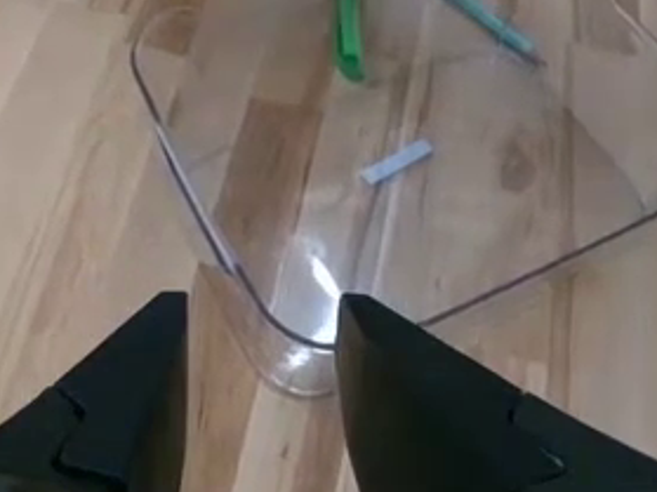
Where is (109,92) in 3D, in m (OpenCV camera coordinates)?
(-0.127, -0.089, 0.425)

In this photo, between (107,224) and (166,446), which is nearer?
(166,446)

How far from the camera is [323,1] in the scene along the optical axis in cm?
47.5

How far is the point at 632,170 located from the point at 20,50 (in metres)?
0.356

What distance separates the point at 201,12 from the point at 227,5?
17 mm

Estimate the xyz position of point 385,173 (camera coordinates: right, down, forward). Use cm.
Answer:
(2.9, -4.0, 42.5)

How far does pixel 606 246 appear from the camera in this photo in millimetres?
422

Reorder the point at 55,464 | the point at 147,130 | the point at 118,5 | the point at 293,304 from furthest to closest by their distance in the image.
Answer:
1. the point at 118,5
2. the point at 147,130
3. the point at 293,304
4. the point at 55,464

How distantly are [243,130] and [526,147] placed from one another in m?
0.158

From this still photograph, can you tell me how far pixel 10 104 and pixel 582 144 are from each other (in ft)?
1.066

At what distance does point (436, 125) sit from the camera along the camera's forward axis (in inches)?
17.50

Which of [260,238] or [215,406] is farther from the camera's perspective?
[260,238]

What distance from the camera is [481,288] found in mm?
403

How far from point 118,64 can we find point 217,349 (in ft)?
0.603

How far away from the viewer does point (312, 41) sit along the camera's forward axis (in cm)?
46.1

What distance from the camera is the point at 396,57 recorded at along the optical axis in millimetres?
463

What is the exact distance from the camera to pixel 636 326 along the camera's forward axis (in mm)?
406

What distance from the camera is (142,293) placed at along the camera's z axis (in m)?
0.375

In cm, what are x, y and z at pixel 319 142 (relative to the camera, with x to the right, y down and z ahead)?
(-0.7, -5.8, 42.9)

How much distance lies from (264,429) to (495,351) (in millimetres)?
119

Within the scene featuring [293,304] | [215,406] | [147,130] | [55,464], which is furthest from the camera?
[147,130]

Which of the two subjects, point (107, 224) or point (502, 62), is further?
point (502, 62)

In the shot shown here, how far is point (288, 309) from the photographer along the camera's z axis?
1.258 ft
